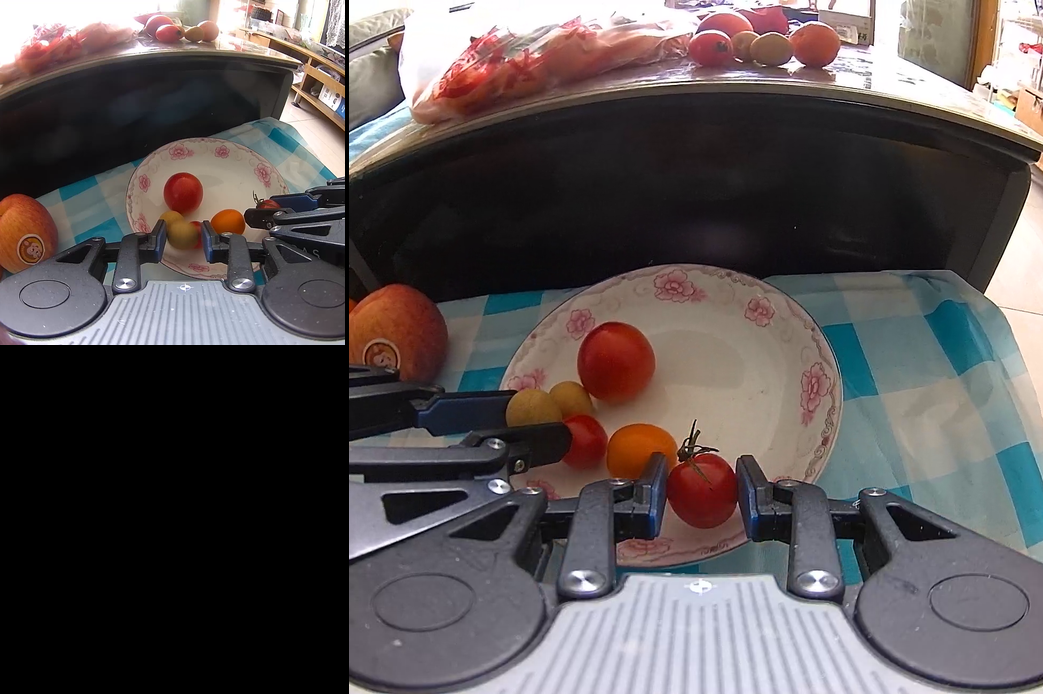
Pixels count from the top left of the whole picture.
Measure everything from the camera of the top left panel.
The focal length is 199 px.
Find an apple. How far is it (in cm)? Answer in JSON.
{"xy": [21, 232], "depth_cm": 11.4}
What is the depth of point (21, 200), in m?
0.13
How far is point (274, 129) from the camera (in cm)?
31.6
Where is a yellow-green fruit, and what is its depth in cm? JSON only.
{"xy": [181, 235], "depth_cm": 15.3}
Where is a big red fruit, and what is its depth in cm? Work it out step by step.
Pixel: (183, 193)
Opposite edges: (165, 185), (201, 200)
Span in the image = sqrt((201 - 165)^2 + (200 - 185)^2) = 39 px
True span: about 4.0 cm
Distance from the camera = focal length * true span / span in the image = 199 * 4.0 / 39 = 20.4 cm
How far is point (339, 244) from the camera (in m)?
0.07
